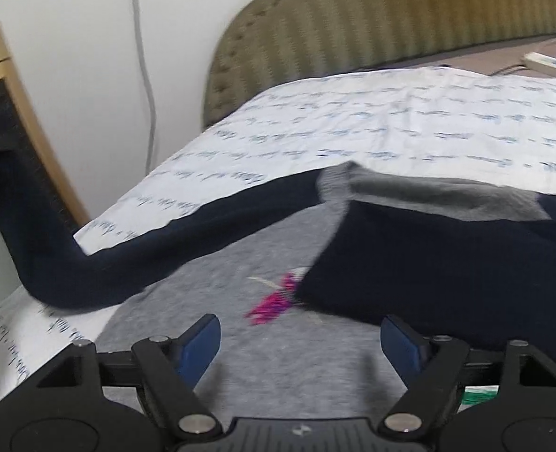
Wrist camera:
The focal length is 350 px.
How far does the camera sit from the spot at pixel (x=37, y=355)? Answer in a sentence. The camera is 260 millimetres from the spot at pixel (x=37, y=355).
Give a pixel on an olive padded headboard, and its distance along the optical axis in mm. (x=398, y=3), 852 millimetres
